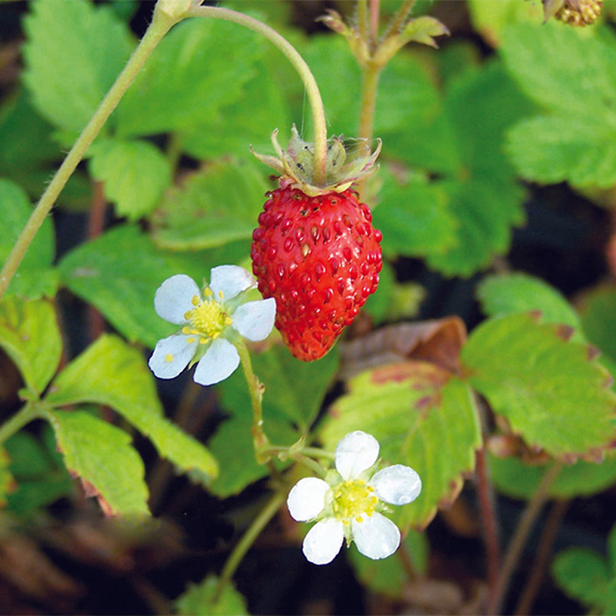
Could you check which is nearer to the camera, the ripe strawberry fruit or point [85, 287]? -> the ripe strawberry fruit
the depth at point [511, 359], in inches? -> 5.6 inches
Is it the strawberry stem at [296, 65] or the serrated green leaf at [134, 278] that's closer to the camera? -> the strawberry stem
Depth to the white flower at [353, 502], please. Report lengths in inches. -> 4.4 inches
quick q: point [602, 114] farther from cam than the green calyx at [334, 164]? -> yes
Let me know the depth of point [33, 175]. Report lengths in inches. -> 7.9 inches
Kindly provide the distance between the white flower at [353, 502] and the ripe strawberry fruit at [315, 257]. Report lengths in inches. -> 1.0 inches
